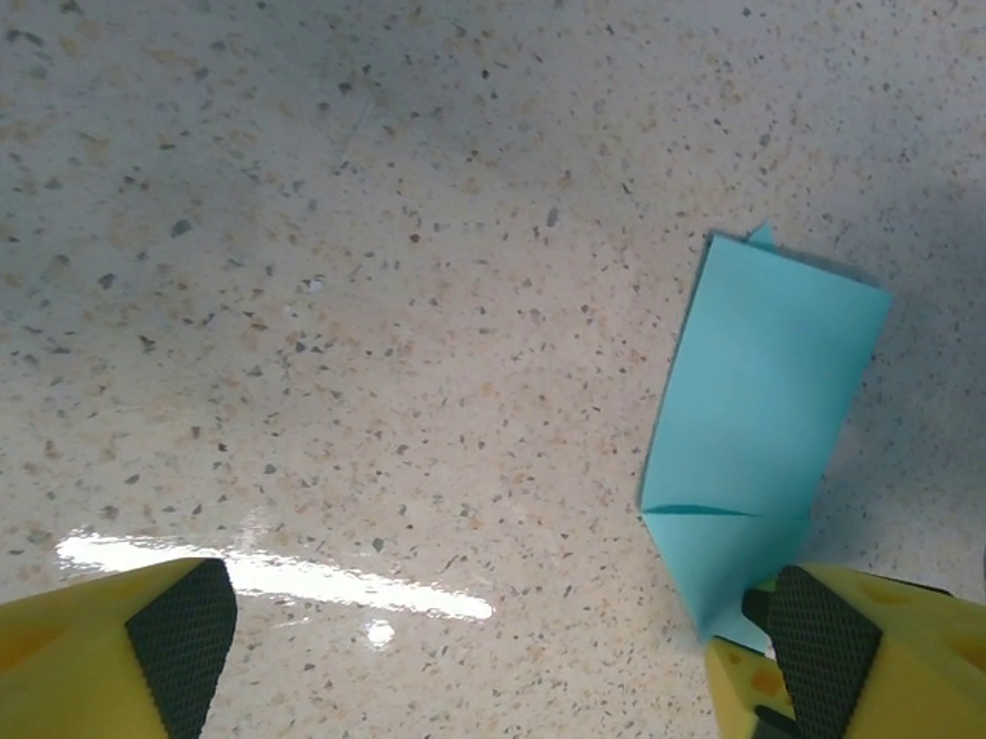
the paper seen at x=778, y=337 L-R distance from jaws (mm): 103 right
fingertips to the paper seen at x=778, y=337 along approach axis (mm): 138
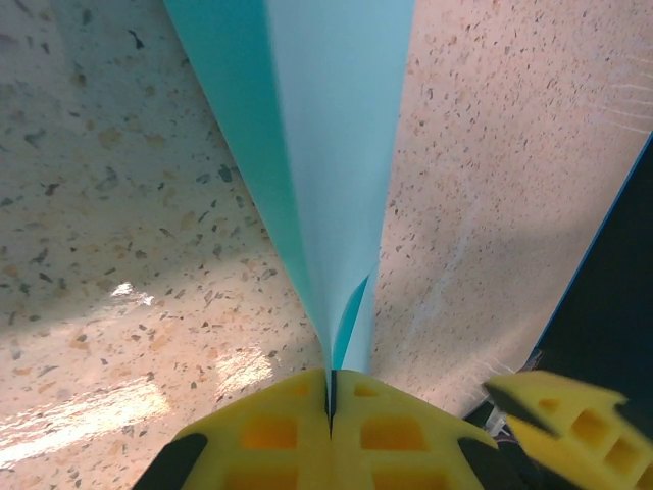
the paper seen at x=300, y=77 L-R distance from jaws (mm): 9 left
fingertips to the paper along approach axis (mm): 40
